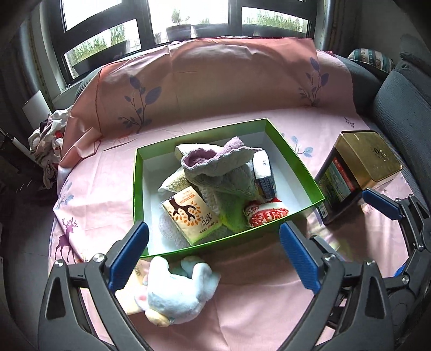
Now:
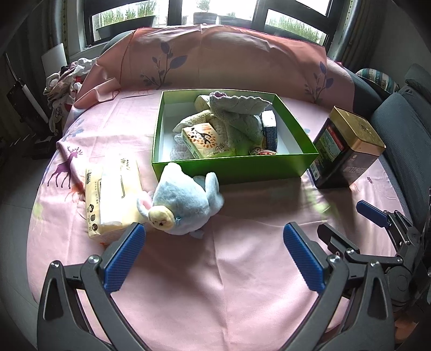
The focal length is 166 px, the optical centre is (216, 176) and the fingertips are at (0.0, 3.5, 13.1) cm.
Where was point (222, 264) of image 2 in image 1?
[226, 329]
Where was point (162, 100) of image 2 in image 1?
[137, 158]
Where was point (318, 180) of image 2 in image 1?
[326, 218]
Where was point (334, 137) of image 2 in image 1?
[342, 173]
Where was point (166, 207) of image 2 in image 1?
[159, 313]
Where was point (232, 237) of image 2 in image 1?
[234, 304]
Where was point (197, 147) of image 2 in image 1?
[181, 227]
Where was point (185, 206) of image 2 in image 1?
[174, 313]
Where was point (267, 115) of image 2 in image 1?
[259, 159]
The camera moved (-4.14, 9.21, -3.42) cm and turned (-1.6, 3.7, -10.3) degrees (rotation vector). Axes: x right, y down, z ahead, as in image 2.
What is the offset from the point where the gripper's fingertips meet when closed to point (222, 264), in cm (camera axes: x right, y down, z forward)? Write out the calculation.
Same point in image 1: (226, 329)
Lens distortion: too large to triangulate
Estimated depth ≈ 19.7 cm
Right of the camera ≈ 0.8 cm
Down from the camera ≈ 11.5 cm
Offset = (right, down, depth) − fingertips = (0.8, 11.5, 19.7) − (0.0, 3.5, 13.1) = (0.8, 8.0, 6.6) cm
Between the fingers? no
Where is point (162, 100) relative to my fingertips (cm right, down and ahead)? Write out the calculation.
Same point in image 1: (137, 158)
Lens distortion: too large to triangulate
Estimated depth ≈ 29.1 cm
Right of the camera ≈ -10.7 cm
Down from the camera ≈ -15.1 cm
Offset = (right, down, depth) − fingertips = (-10.7, -15.1, 29.1) − (0.0, 3.5, 13.1) = (-10.7, -18.6, 16.0) cm
Between the fingers? no
